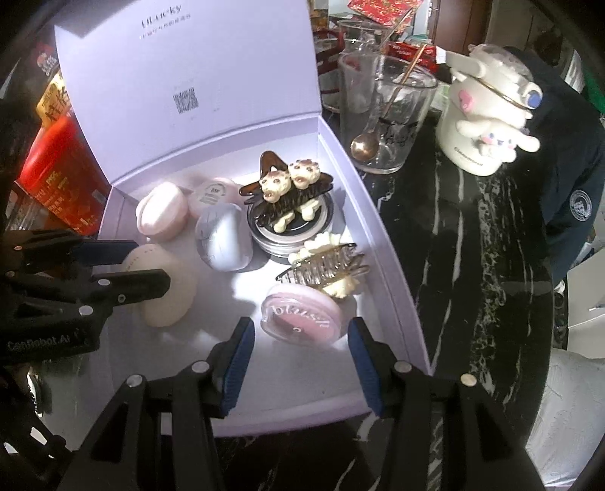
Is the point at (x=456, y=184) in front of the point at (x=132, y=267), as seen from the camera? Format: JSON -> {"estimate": false}
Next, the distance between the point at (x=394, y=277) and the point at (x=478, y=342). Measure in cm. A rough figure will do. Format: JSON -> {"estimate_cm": 11}
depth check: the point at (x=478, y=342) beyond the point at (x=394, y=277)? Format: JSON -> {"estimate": true}
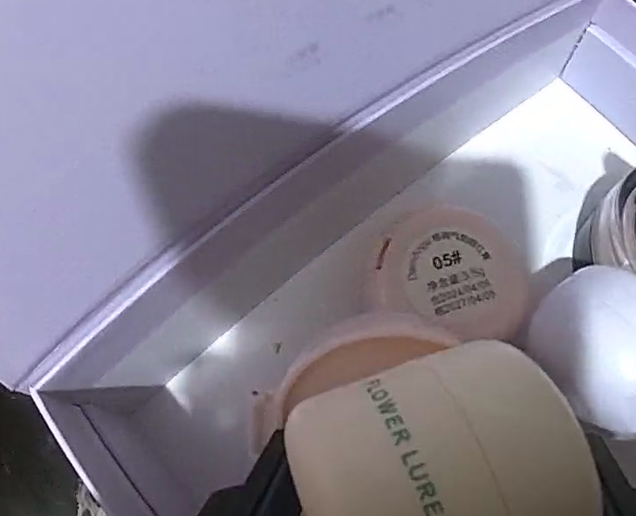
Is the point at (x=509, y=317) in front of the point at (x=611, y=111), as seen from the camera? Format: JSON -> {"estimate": true}
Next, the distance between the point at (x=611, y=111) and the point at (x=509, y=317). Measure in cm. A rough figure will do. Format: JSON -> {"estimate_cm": 11}
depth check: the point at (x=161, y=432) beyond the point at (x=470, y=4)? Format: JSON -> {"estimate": true}
